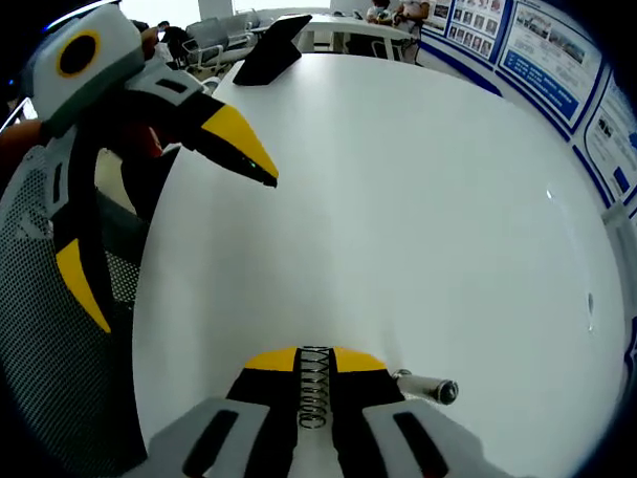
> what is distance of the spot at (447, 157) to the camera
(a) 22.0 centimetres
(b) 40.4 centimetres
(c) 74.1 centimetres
a
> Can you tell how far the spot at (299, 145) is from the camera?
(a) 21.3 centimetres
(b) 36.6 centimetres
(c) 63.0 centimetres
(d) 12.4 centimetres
a
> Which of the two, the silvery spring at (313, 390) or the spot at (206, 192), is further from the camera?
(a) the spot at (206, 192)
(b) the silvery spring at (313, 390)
a
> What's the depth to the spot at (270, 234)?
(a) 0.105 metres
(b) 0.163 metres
b
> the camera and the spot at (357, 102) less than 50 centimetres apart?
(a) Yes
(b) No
a
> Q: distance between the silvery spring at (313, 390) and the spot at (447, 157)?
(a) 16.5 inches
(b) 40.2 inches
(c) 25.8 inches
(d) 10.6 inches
d
